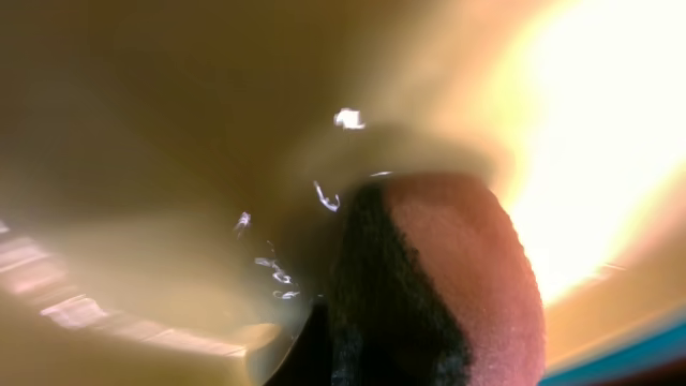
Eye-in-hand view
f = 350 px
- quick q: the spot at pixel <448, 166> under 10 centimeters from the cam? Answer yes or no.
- yes
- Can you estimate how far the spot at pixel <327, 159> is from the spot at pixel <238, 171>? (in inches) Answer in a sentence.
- The Euclidean distance from the spot at pixel <238, 171> to the spot at pixel <327, 159> measures 0.6 inches.
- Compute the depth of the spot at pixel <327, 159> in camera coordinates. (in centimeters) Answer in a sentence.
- The camera sees the spot at pixel <327, 159> at a depth of 6.5 centimeters.
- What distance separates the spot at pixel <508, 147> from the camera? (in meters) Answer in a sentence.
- Along the camera's viewing axis, the spot at pixel <508, 147> is 0.069 meters out.
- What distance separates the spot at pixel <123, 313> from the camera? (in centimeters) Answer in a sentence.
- From the viewpoint of this photo, the spot at pixel <123, 313> is 8.7 centimeters away.
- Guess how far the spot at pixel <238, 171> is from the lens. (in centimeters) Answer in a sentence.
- The spot at pixel <238, 171> has a depth from the camera of 6.4 centimeters.
